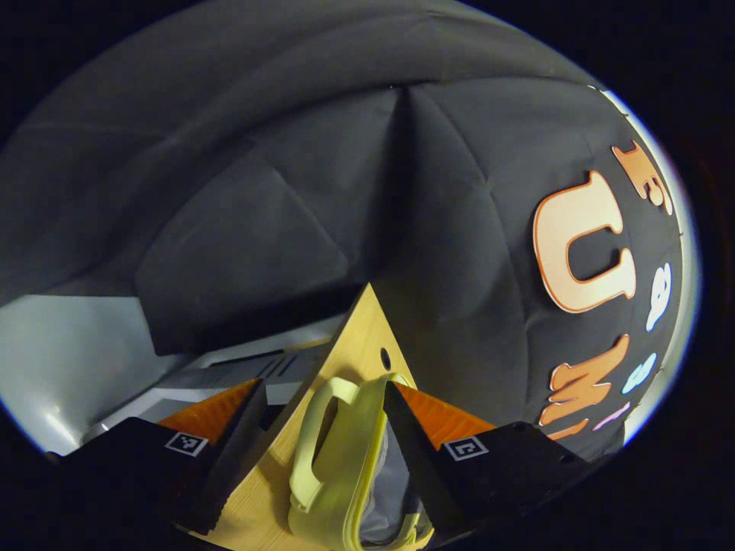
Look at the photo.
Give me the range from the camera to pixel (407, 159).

16.7 inches.

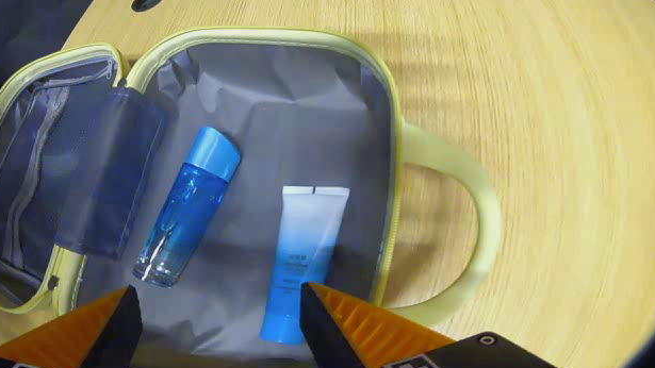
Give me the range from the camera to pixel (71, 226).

7.7 inches.

